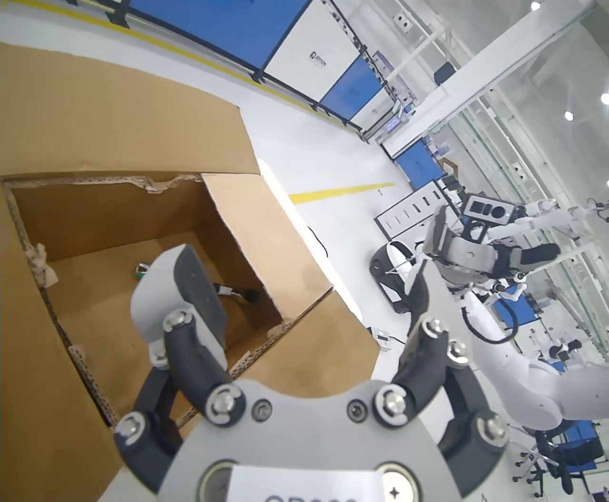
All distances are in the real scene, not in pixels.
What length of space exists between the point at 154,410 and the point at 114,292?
31.1 cm

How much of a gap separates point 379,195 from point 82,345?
13.711 ft

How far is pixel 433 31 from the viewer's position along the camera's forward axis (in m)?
4.860

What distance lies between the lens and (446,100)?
5.239 m

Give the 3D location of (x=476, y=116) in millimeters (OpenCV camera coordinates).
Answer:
(4367, -3551, 5717)

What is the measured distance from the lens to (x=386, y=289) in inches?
88.11

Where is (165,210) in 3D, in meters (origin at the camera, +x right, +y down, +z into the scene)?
(-0.205, -0.057, 0.313)

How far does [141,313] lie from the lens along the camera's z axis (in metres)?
0.079

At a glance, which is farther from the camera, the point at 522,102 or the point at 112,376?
the point at 522,102

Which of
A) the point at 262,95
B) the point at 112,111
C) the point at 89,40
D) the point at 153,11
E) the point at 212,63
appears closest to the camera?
the point at 112,111

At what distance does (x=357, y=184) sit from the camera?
350.3 cm

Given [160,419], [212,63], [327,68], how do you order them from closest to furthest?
[160,419], [212,63], [327,68]

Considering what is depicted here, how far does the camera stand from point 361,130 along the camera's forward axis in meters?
5.465

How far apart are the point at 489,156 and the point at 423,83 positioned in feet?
8.574

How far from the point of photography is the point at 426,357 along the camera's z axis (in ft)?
0.241

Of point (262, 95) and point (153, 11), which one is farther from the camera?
point (262, 95)

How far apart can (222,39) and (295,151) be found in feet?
3.932

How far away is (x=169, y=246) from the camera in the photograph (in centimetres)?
37.4

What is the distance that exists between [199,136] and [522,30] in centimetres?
735.3

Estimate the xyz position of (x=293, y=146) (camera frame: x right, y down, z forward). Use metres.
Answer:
(-0.194, -1.185, 2.548)

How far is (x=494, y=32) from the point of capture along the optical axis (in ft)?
14.987

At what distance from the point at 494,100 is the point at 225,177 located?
8053 millimetres

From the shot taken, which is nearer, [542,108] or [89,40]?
[89,40]
